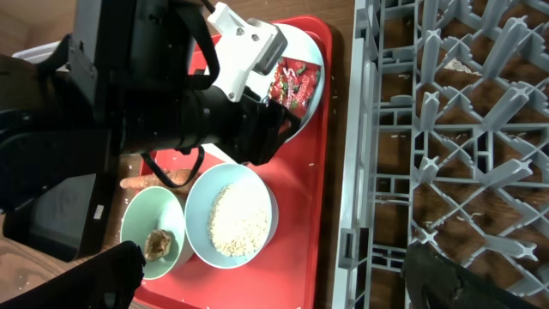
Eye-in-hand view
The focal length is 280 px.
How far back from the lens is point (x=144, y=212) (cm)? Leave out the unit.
40.2

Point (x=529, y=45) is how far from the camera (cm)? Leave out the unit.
25.0

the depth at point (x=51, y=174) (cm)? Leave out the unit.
15.7

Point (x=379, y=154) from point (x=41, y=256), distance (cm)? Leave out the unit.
63.7

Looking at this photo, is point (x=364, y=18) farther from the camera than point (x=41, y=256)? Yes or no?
No

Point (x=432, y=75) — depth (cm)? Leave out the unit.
27.3

